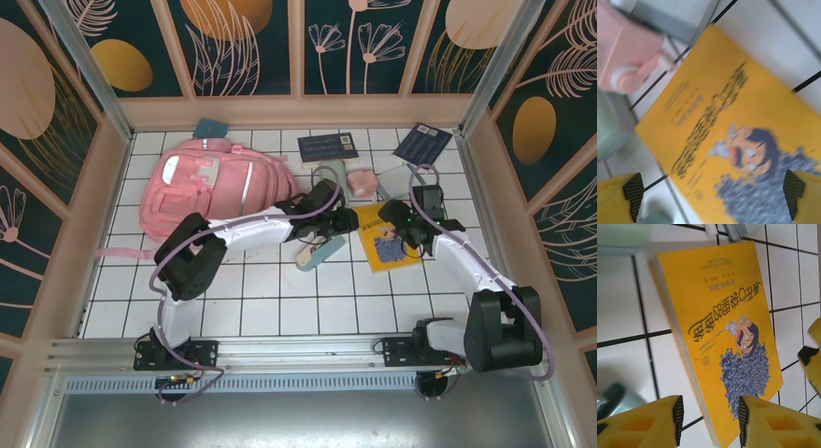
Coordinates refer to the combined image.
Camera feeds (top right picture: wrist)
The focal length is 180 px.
**How much should the hand move in the plane normal to the approach direction to point right at the small pink pouch at pixel (617, 49) (centimeters)?**
9.1 left, 4.9 up

